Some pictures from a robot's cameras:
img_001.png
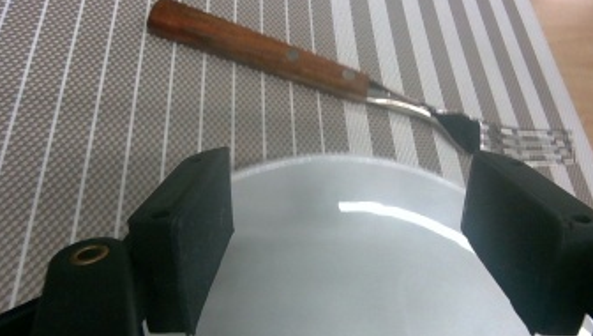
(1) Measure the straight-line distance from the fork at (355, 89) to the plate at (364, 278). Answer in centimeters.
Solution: 8.5 cm
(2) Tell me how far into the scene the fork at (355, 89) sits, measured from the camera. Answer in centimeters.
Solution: 17.7 cm
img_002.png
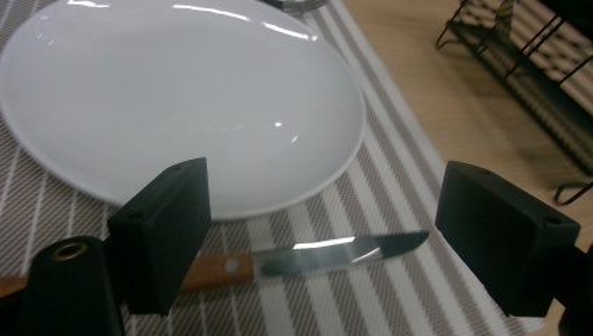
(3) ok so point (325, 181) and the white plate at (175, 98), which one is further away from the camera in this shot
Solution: the white plate at (175, 98)
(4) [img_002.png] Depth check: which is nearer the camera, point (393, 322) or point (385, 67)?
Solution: point (393, 322)
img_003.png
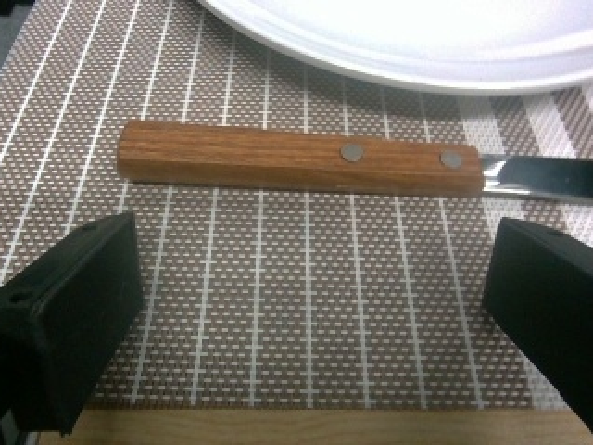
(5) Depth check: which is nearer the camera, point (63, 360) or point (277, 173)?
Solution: point (63, 360)
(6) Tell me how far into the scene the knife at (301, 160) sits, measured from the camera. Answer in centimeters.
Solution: 10.6 cm
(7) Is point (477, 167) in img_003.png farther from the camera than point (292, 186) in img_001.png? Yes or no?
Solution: no
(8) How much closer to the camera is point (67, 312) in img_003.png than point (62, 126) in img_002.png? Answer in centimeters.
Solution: 8.8 cm
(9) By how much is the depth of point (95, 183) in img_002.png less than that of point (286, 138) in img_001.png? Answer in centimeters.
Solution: 4.0 cm
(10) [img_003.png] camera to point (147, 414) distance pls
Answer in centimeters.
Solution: 8.6 cm
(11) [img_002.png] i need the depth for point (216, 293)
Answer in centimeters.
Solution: 13.0 cm
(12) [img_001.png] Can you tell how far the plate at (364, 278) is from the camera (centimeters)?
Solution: 14.4 cm
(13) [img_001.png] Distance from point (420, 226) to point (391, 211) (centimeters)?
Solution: 1.4 cm
